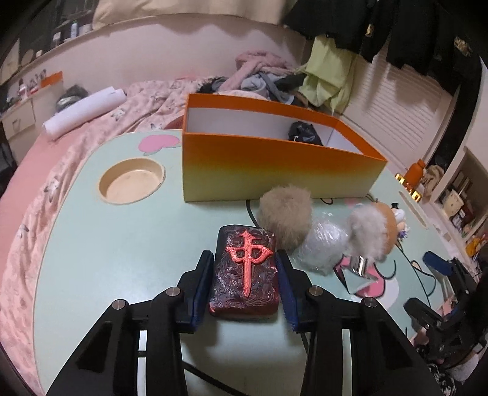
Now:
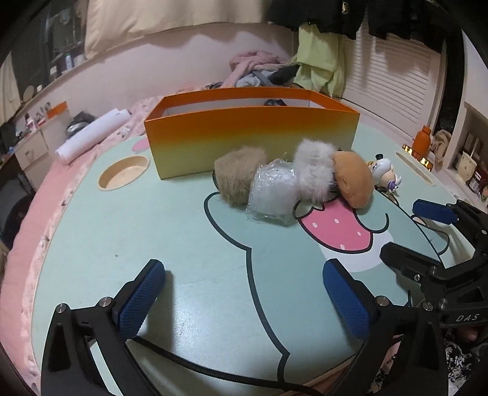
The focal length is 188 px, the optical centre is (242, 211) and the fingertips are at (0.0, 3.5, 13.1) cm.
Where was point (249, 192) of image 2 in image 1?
[302, 244]
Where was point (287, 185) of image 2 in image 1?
[341, 245]
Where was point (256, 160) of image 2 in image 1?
[308, 209]
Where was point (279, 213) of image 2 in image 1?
[326, 266]
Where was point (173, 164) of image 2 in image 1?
[205, 187]
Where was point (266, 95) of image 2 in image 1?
[294, 115]
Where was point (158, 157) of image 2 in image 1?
[190, 177]
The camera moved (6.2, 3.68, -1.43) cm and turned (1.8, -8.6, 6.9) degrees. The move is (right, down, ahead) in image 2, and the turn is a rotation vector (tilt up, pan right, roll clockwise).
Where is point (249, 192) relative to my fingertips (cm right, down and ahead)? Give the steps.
In image 1: (302, 244)
Lens distortion: small
Without the rotation = (302, 244) rotated by (-1.8, 8.6, -6.9) degrees = (340, 243)
Shift in x = 340 - 249 = 91 px
Pixels from centre = 340 - 242 = 98 px
Depth = (focal length * move right - pixels from centre * move ahead) / shift = (188 * 6.2 - 98 * (-1.43)) / 91 = (1165.6 - (-140.14)) / 91 = 1305.74 / 91 = 14.3 cm
Right of the camera = (x - centre x) * depth / focal length = (249 - 242) * 14.3 / 188 = 0.5 cm
Down from the camera = (y - centre y) * depth / focal length = (192 - 211) * 14.3 / 188 = -1.4 cm
From the fingertips = (right, down, depth) - fingertips = (0.5, -1.4, 14.3) - (0.0, 3.5, 13.1) = (0.5, -4.9, 1.2) cm
Would the fingertips close on that exact spot? no
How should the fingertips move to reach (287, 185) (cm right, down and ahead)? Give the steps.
In image 1: (341, 245)
Lens distortion: too large to triangulate
Estimated depth: about 13.2 cm
Right of the camera = (x - centre x) * depth / focal length = (287 - 242) * 13.2 / 188 = 3.2 cm
Down from the camera = (y - centre y) * depth / focal length = (185 - 211) * 13.2 / 188 = -1.8 cm
From the fingertips = (right, down, depth) - fingertips = (3.2, -1.8, 13.2) - (0.0, 3.5, 13.1) = (3.2, -5.3, 0.1) cm
Would the fingertips close on that exact spot? no
